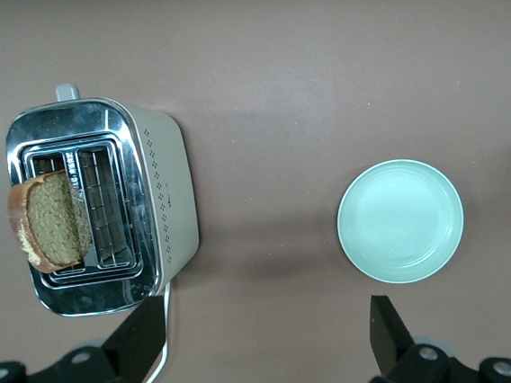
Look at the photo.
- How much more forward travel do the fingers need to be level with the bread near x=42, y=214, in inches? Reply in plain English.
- The bread near x=42, y=214 lies ahead of the gripper tips, along the gripper axis, by 7.7 inches.
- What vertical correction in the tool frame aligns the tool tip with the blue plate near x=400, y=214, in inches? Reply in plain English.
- In gripper coordinates, the vertical correction needed to align with the blue plate near x=400, y=214 is 1.7 inches down.
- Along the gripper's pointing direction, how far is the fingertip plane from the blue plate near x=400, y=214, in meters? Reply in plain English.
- In the gripper's forward direction, the gap from the tips to the blue plate near x=400, y=214 measures 0.397 meters.
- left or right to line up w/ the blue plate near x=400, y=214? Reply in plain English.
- For alignment with the blue plate near x=400, y=214, the direction of travel is right.
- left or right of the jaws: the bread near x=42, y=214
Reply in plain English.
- The side of the gripper that the bread near x=42, y=214 is on is the left.
